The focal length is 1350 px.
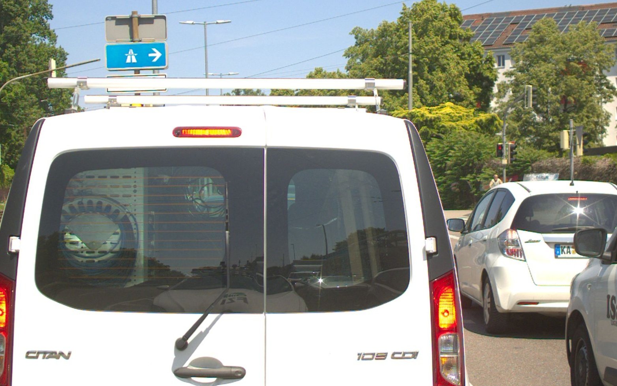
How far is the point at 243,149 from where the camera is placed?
4.47 meters

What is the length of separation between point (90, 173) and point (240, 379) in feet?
2.76

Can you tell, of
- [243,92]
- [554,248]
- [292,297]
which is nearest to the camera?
[292,297]

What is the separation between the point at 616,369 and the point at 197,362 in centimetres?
438

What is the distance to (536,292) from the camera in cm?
1282

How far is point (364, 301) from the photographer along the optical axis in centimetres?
476

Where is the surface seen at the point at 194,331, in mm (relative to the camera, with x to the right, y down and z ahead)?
(-374, 452, 4437)

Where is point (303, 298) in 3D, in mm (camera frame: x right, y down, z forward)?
(-15, 343, 4421)

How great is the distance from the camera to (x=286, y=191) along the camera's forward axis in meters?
4.55

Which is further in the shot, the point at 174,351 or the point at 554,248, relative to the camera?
the point at 554,248

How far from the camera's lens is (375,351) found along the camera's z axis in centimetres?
446

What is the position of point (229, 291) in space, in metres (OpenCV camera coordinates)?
(-0.26, 0.32, 4.40)

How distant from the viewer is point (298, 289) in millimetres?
4407

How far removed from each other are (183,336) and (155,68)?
872 inches

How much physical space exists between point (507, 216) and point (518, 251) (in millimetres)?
785

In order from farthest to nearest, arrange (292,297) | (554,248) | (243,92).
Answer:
(554,248), (243,92), (292,297)

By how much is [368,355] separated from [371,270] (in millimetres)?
356

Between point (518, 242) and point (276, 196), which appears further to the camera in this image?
point (518, 242)

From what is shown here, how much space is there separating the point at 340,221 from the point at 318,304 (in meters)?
0.69

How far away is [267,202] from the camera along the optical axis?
435 cm

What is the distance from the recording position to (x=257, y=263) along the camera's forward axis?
173 inches

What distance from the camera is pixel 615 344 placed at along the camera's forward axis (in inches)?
321

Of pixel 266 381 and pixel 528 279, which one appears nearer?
pixel 266 381
